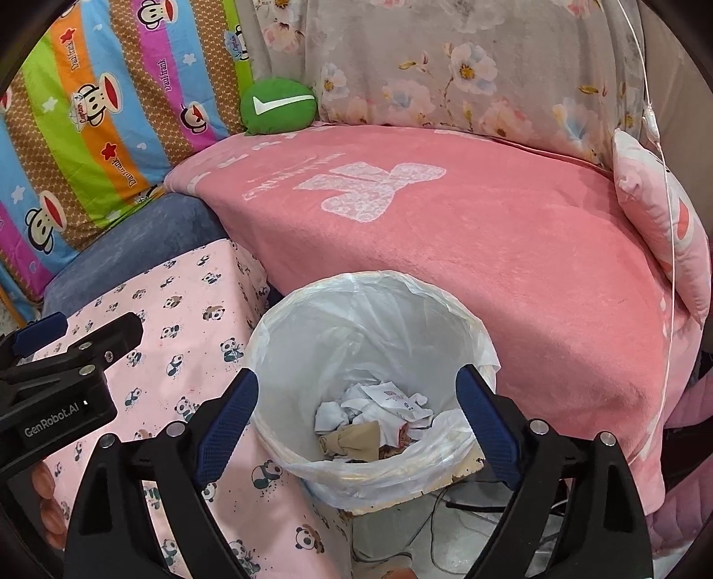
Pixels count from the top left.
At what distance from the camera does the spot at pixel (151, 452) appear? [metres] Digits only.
0.053
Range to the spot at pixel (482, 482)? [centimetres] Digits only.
71.9
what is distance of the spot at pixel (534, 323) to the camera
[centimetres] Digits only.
24.5
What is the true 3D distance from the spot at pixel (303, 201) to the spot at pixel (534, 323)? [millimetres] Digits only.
387
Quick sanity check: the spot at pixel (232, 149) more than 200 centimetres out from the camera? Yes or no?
No.
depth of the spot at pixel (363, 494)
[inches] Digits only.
8.1
